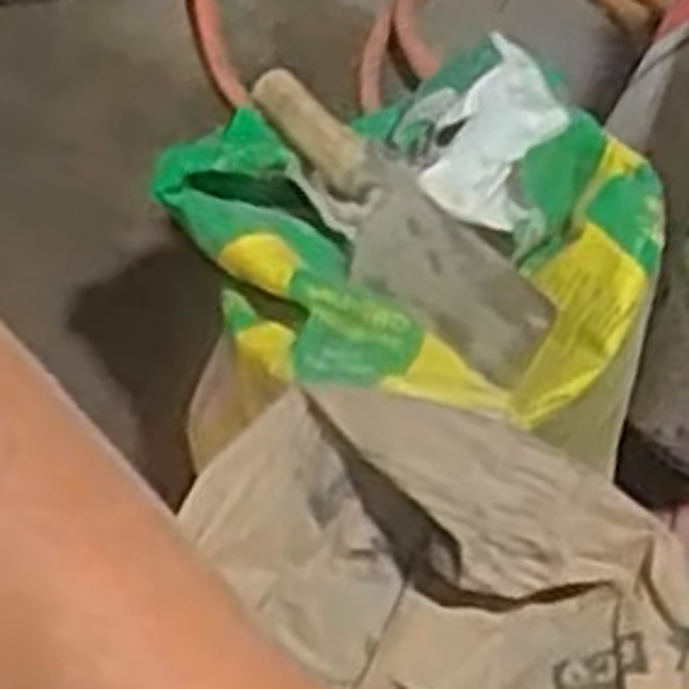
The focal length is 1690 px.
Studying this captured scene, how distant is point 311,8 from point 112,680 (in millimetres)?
1362

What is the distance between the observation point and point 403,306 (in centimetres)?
110.8

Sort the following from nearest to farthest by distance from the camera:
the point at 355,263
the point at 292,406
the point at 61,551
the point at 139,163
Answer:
the point at 61,551
the point at 292,406
the point at 355,263
the point at 139,163

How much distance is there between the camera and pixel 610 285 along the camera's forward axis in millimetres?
1045

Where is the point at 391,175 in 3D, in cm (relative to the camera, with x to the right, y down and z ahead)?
(3.1, -11.2, 111.7)

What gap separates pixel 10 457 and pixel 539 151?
76.3 cm

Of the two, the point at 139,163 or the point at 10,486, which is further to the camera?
the point at 139,163

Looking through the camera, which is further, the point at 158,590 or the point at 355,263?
the point at 355,263

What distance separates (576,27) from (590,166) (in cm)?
55.9

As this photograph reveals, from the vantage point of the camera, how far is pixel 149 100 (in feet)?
5.06

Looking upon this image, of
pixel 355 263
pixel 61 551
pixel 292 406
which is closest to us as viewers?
pixel 61 551

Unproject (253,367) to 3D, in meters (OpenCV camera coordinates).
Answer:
(-0.059, 0.015, 1.098)

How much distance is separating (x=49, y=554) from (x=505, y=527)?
640 mm

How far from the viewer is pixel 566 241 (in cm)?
109.1

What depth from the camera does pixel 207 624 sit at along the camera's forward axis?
0.32m

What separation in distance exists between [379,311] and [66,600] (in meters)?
0.77

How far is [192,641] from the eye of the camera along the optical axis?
0.32m

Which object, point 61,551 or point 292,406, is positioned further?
point 292,406

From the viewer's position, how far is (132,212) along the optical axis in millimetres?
1551

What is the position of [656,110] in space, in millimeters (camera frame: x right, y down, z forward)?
(221, -166, 1182)

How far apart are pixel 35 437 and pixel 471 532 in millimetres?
599

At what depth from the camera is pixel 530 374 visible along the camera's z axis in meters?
1.08

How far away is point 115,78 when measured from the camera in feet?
5.08
